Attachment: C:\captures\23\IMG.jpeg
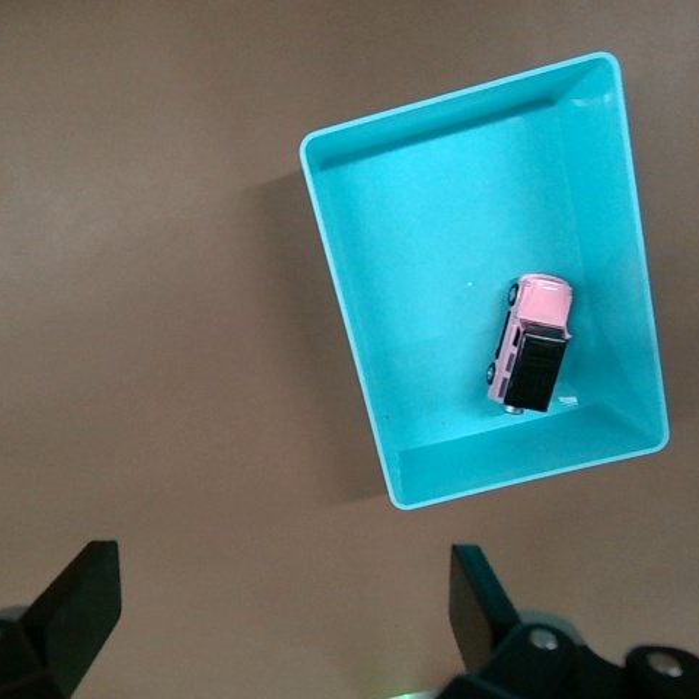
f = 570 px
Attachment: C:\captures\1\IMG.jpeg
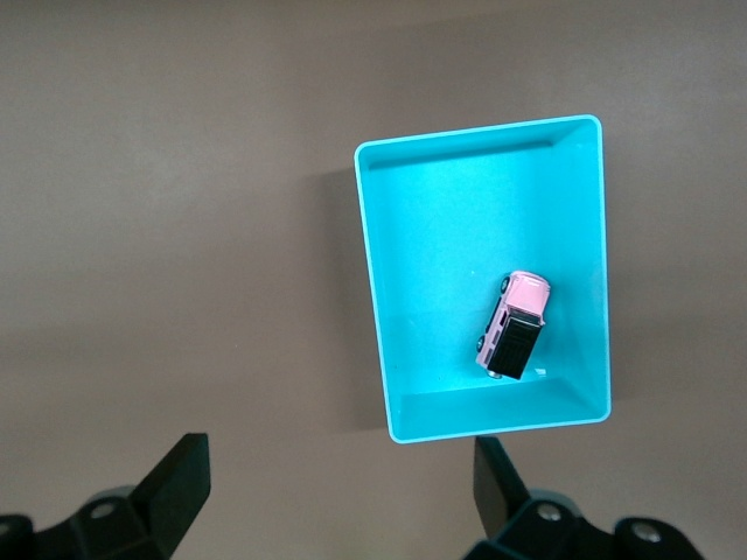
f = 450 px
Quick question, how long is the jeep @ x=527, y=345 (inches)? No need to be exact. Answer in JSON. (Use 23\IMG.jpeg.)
{"estimate_in": 5}
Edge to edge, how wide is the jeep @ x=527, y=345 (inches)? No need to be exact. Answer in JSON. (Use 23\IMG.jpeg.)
{"estimate_in": 2}
